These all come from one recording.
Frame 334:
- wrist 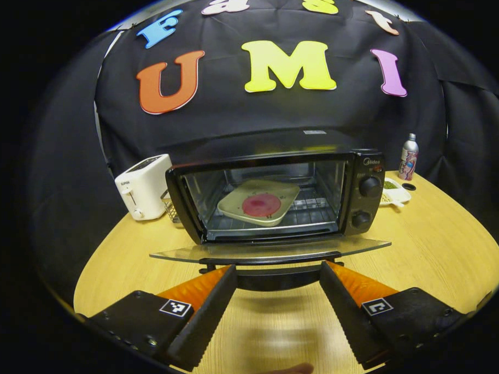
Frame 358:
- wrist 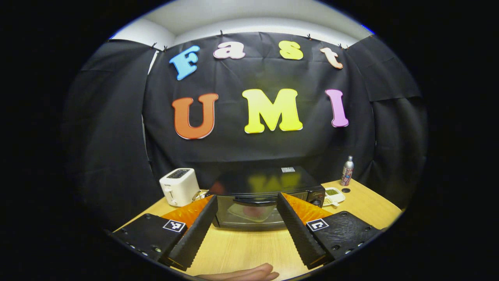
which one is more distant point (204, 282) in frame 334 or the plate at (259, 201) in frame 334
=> the plate at (259, 201) in frame 334
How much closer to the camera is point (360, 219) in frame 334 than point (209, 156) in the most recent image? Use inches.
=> 16.8 inches
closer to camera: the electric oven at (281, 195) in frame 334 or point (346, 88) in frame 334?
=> the electric oven at (281, 195) in frame 334
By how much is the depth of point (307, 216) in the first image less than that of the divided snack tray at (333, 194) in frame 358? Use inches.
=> 3.9 inches
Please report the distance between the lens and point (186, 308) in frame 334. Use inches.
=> 2.6 inches
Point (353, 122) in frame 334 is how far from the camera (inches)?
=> 20.3 inches
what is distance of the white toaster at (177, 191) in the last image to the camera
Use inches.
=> 16.1 inches
